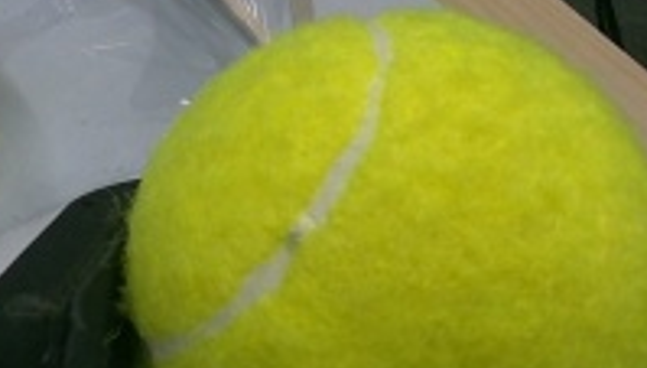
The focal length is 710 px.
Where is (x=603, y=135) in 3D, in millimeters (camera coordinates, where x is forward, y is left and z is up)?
(74, -29, 5)

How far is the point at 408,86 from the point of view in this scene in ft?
0.228

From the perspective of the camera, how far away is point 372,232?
0.064m

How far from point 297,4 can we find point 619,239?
26.2 cm

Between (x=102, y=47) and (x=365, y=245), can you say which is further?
(x=102, y=47)

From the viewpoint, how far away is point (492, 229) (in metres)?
0.065

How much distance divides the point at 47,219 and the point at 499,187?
262mm

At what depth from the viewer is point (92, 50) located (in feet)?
1.158

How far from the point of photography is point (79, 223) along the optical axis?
0.281ft

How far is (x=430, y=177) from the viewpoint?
0.214 feet

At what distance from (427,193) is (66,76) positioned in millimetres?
310

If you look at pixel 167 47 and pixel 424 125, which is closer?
pixel 424 125

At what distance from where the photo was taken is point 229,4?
1.244ft

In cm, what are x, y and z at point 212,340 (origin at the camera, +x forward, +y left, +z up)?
(6.8, 1.1, -1.5)

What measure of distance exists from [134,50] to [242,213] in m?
0.309

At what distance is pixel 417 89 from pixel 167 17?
1.071 ft

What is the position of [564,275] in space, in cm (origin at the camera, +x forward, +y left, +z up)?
(6.5, -2.2, -0.8)

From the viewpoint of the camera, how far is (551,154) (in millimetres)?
69

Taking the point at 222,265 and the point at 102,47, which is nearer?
the point at 222,265

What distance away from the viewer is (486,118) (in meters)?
0.069
